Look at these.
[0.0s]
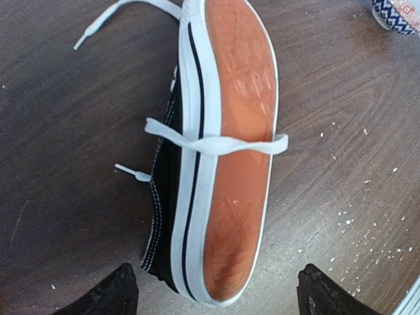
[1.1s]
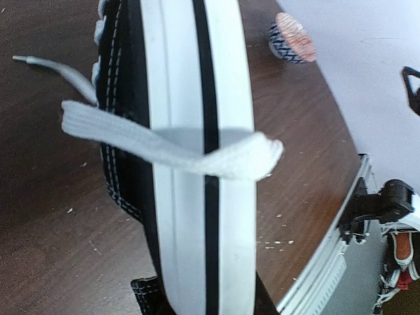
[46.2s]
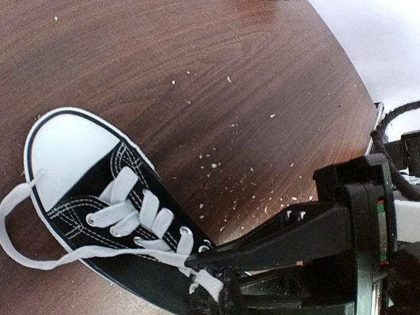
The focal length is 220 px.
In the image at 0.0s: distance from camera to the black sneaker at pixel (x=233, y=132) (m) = 0.12
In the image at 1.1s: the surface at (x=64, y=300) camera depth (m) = 0.16
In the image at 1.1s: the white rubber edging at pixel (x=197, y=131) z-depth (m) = 0.04
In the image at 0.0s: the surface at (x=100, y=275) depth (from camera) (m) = 0.15
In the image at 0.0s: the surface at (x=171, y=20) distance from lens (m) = 0.18
